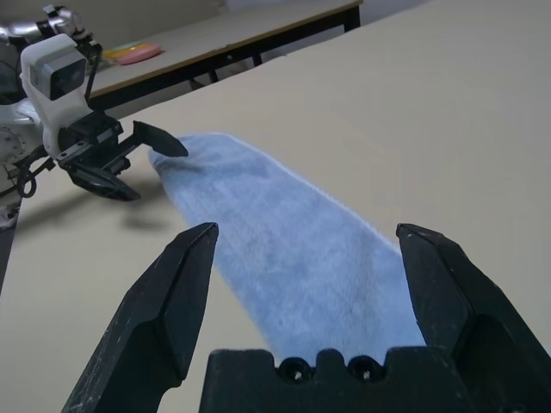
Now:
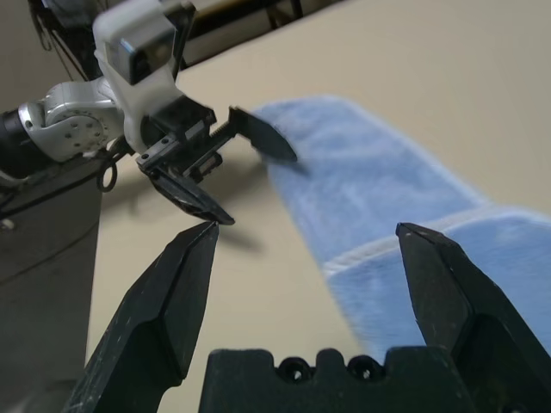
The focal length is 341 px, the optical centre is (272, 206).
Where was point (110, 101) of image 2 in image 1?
[28, 119]
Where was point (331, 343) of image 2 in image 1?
hidden
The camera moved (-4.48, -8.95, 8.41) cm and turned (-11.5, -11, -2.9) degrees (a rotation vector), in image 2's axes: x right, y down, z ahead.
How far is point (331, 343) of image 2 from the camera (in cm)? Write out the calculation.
In image 1: hidden, so can't triangulate
Depth ≈ 20.5 cm
